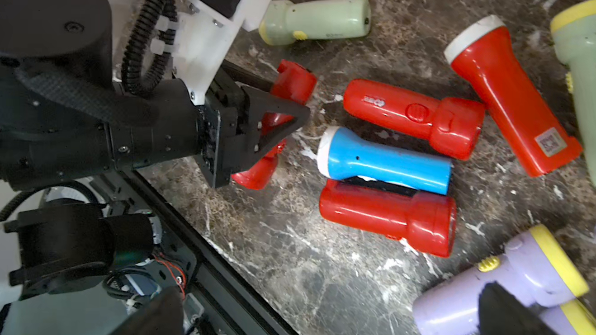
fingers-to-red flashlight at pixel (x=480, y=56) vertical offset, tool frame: Up by 3cm.
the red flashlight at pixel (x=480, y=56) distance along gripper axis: 17cm.
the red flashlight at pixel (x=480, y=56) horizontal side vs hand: Right.
